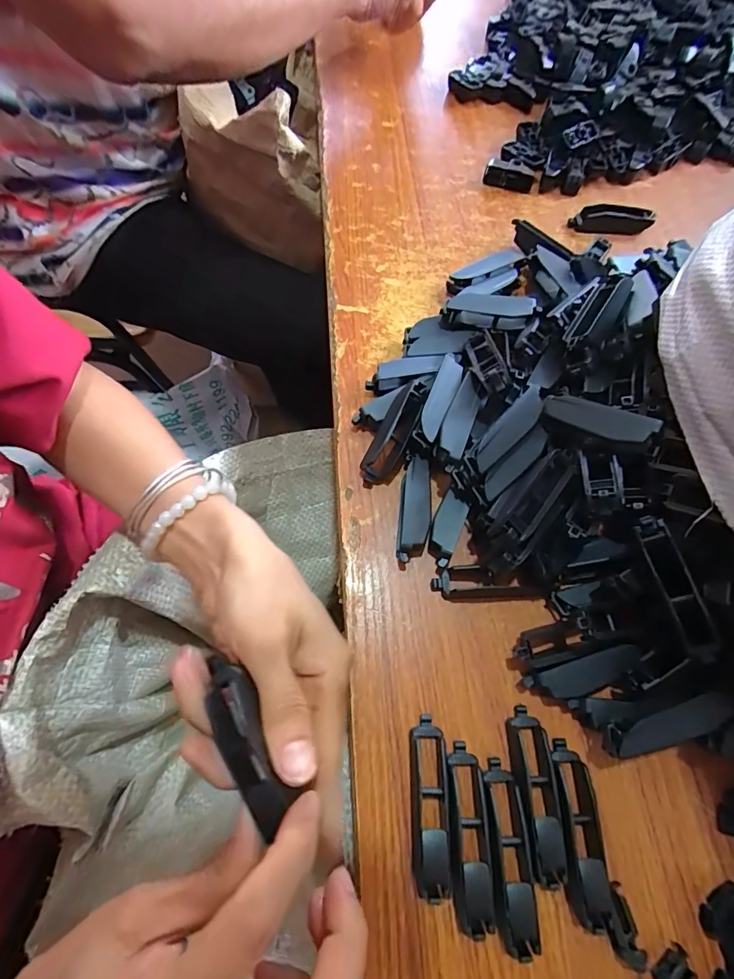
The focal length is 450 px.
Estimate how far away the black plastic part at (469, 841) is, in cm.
22.5
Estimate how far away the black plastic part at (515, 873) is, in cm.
22.4
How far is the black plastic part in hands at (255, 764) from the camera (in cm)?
18.1
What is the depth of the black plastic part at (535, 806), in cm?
23.4
